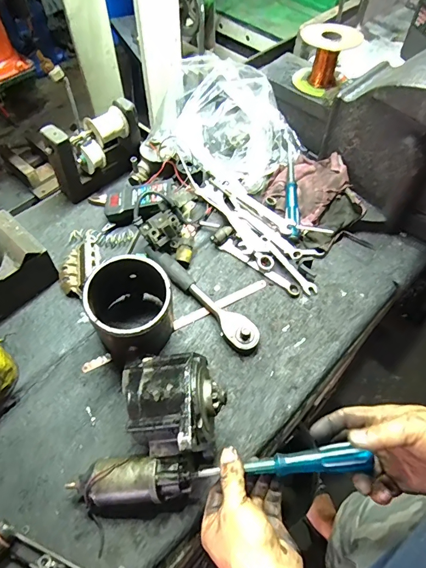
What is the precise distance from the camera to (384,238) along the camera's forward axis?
2.214ft

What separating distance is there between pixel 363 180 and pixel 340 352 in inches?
12.04

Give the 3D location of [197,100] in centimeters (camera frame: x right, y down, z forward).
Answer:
(-3.0, -36.0, 75.1)

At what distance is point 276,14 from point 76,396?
135.2 centimetres

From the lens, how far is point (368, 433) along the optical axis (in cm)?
36.8

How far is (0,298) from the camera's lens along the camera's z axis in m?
0.559

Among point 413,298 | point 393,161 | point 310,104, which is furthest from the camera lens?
point 413,298

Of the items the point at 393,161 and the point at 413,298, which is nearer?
the point at 393,161

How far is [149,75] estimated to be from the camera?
34.15 inches

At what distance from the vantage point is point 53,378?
54.0cm

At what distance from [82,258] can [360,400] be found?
39.41 inches

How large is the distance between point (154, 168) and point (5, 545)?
594mm

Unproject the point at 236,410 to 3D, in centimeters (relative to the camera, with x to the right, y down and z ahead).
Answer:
(3.3, 17.3, 52.1)

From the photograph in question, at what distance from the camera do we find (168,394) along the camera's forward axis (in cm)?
43.0

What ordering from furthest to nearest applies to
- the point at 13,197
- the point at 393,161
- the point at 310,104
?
1. the point at 13,197
2. the point at 310,104
3. the point at 393,161

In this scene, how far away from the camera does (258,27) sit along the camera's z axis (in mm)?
1224

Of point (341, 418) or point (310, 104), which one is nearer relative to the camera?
point (341, 418)

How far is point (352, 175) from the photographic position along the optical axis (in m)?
0.670

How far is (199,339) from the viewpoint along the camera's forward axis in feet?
1.894

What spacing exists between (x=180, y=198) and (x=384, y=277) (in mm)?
365

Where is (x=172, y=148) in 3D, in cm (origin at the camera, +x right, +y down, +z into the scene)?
(-7.5, -25.3, 71.4)

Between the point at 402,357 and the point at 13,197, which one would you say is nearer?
the point at 13,197

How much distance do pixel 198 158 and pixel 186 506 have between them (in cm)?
56.4
